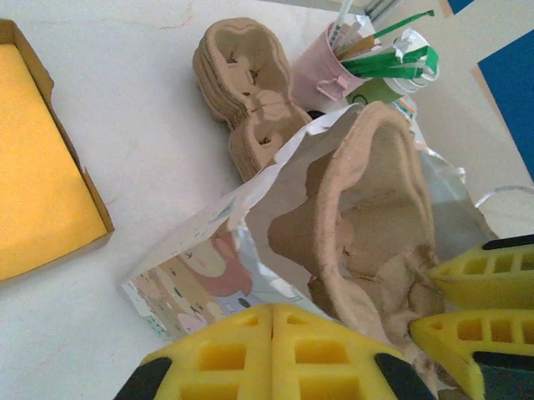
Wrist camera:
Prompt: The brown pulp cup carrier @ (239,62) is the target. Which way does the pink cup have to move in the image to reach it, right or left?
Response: Left.

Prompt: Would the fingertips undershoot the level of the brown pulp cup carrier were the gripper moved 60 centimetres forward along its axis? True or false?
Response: False.

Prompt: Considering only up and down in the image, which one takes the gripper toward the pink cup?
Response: Up.

